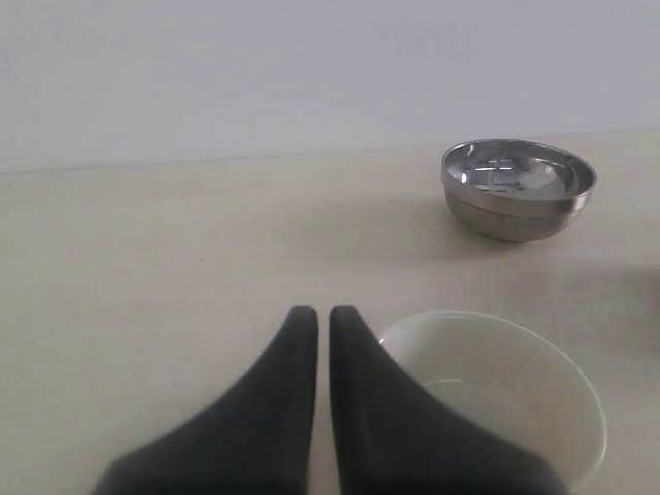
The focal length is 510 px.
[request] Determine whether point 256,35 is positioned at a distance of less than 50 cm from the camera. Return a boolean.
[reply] False
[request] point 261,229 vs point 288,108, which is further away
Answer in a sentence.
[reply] Out of point 261,229 and point 288,108, the one further from the camera is point 288,108.
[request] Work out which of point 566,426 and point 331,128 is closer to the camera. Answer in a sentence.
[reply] Looking at point 566,426 and point 331,128, what sits nearer the lens is point 566,426.
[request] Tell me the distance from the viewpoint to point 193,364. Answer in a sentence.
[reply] The distance between the lens and point 193,364 is 37 cm.
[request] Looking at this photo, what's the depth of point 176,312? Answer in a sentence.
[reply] Seen from the camera, point 176,312 lies at a depth of 42 cm.
